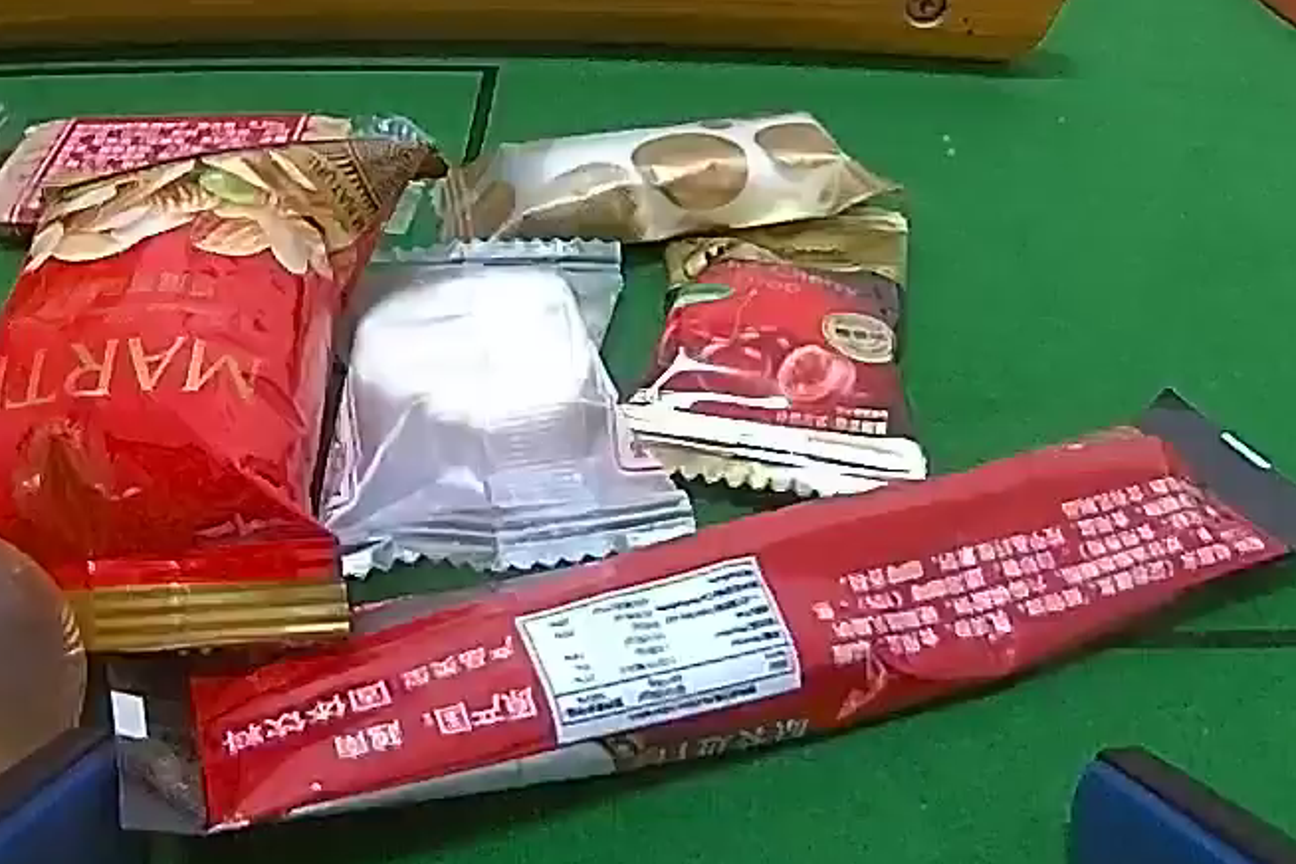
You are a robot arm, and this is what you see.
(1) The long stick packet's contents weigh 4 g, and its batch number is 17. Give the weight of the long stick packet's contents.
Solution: 4 g
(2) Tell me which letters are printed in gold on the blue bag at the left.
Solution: The bag at the left with the gold letters MARTI is red, not blue.
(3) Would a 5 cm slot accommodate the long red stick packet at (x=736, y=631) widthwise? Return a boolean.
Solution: true
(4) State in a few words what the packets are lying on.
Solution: A green surface with black lines
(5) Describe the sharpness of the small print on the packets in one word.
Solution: Blurry
